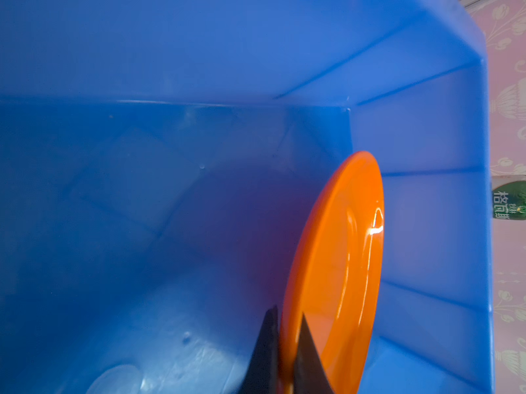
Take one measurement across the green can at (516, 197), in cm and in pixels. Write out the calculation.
Physical span ≈ 6.3 cm
Opposite edges: (516, 175), (516, 220)
Span in the image = 220 - 175 = 45 px
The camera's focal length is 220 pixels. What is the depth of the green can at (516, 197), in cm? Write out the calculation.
Depth = focal length × physical span / span in the image = 220 × 6.3 / 45 = 30.8 cm
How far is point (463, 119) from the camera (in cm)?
14.2
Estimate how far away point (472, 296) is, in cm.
16.0
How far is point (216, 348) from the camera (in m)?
0.120
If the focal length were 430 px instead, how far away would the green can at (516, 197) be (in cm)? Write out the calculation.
Depth = focal length × physical span / span in the image = 430 × 6.3 / 45 = 60.2 cm
